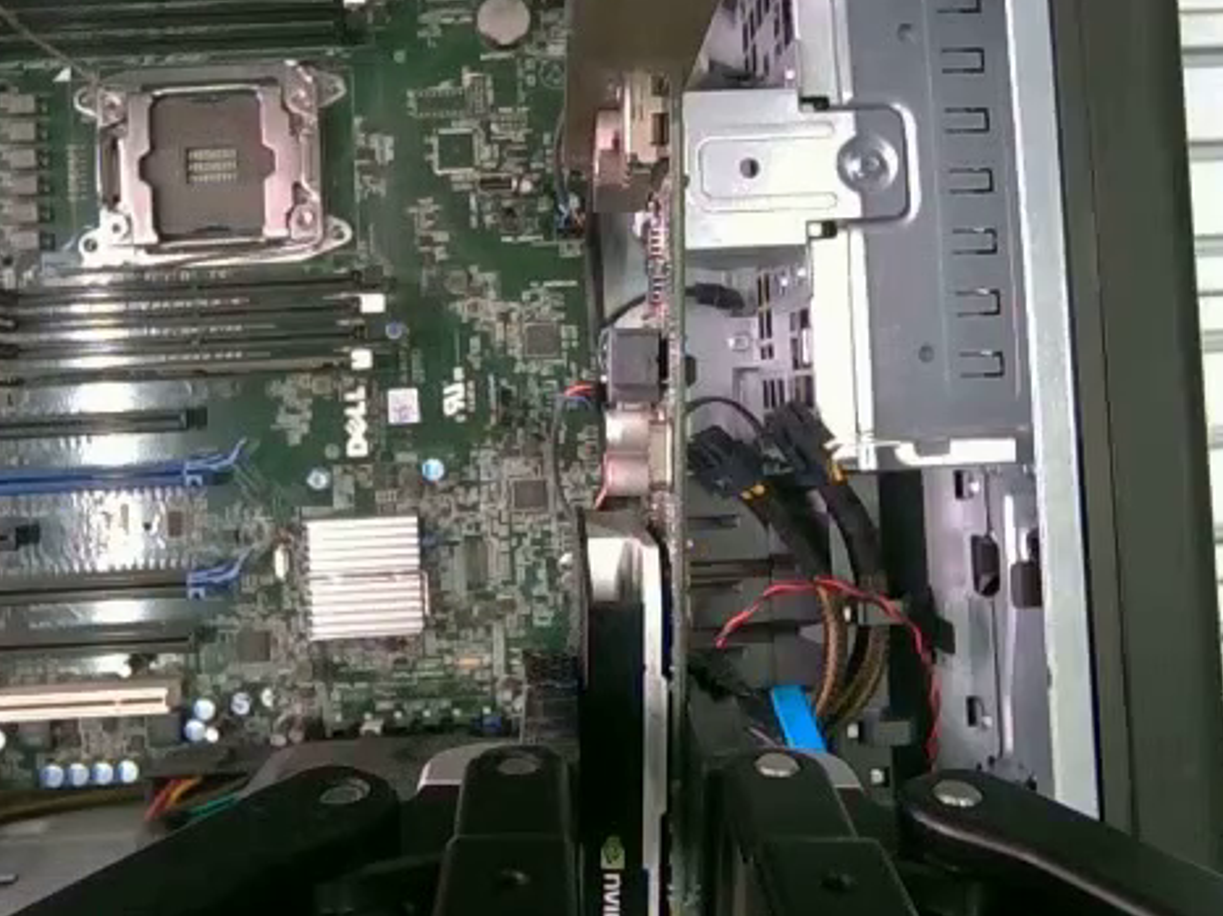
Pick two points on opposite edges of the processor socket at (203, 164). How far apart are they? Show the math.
Physical size ≈ 8.4 cm
Edge pixels: (99, 166), (319, 162)
Apparent size = sqrt((319 - 99)^2 + (166 - 162)^2) = 220 px
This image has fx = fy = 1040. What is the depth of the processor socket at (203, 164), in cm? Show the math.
Distance = focal length * physical size / apparent size = 1040 * 8.4 / 220 = 39.7 cm
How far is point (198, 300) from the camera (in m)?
0.392
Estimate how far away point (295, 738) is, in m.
0.384
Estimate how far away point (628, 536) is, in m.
0.139
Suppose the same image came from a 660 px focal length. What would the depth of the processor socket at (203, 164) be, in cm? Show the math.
Distance = focal length * physical size / apparent size = 660 * 8.4 / 220 = 25.2 cm
